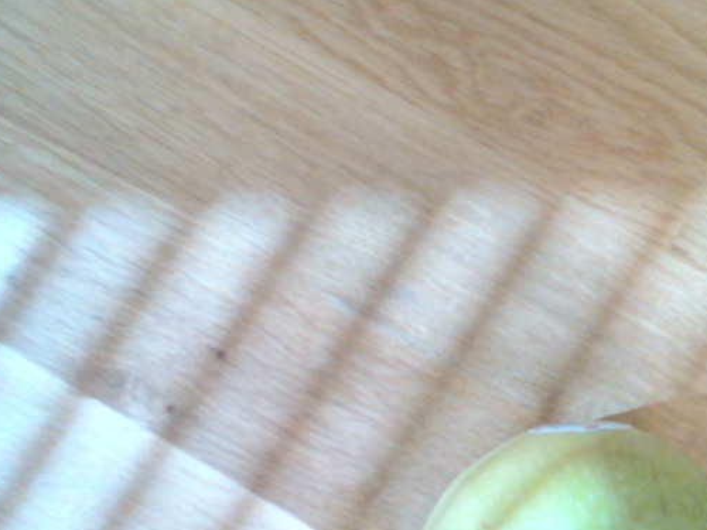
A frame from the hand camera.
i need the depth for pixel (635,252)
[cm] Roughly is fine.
20
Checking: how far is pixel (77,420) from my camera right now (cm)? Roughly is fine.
22
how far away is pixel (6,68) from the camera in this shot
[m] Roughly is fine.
0.21
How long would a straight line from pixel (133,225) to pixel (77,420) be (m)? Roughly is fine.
0.05
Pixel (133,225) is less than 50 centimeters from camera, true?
yep
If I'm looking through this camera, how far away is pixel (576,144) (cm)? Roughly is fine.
20
